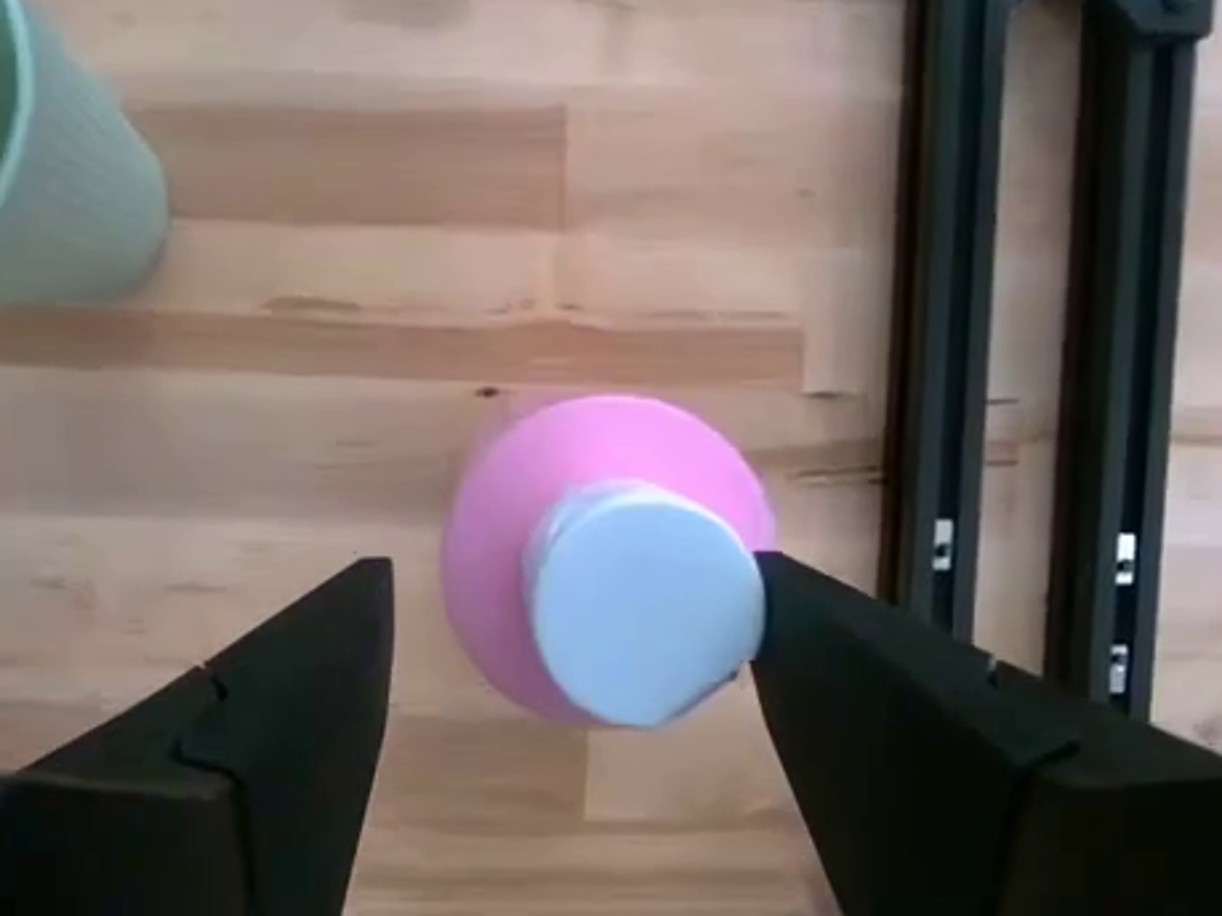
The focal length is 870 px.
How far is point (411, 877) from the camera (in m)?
0.268
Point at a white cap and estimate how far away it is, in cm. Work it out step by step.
Location: (648, 611)
Edges: (549, 672), (724, 519)
Size in pixels = √((724 - 549)² + (672 - 519)²) = 232 px
Physical size ≈ 2.5 cm
Depth = focal length · physical size / size in pixels = 870 · 2.5 / 232 = 9.4 cm
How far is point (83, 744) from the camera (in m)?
0.062
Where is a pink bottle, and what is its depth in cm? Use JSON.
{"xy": [611, 520], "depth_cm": 9.3}
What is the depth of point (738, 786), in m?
0.271
